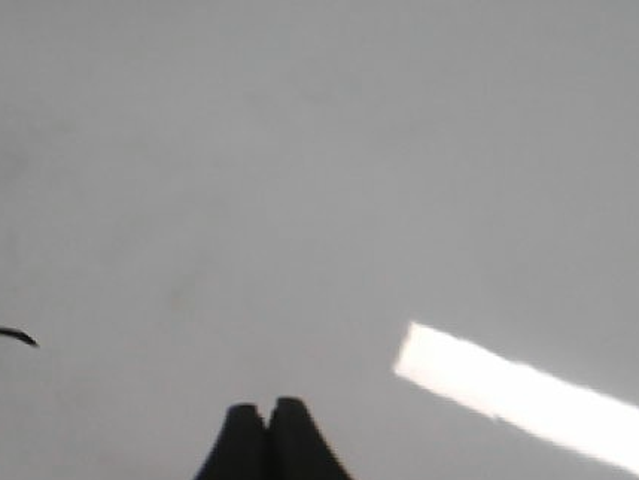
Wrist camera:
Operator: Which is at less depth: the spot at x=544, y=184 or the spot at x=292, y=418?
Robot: The spot at x=292, y=418.
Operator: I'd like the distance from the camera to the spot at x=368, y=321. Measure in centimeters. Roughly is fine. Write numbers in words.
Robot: Thirty-four centimetres.
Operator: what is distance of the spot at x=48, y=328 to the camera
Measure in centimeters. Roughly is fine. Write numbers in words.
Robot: Thirty-four centimetres.
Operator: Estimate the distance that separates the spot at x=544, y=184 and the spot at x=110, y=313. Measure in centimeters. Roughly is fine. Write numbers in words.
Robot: Twenty-two centimetres.
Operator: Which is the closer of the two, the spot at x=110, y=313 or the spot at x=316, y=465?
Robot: The spot at x=316, y=465.
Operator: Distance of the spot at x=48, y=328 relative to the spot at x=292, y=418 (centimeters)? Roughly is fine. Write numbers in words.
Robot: Twenty-six centimetres.
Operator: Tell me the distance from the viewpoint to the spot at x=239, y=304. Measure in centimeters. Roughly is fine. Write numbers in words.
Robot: Thirty-four centimetres.
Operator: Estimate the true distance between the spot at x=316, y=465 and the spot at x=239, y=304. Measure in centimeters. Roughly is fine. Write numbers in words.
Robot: Twenty-five centimetres.
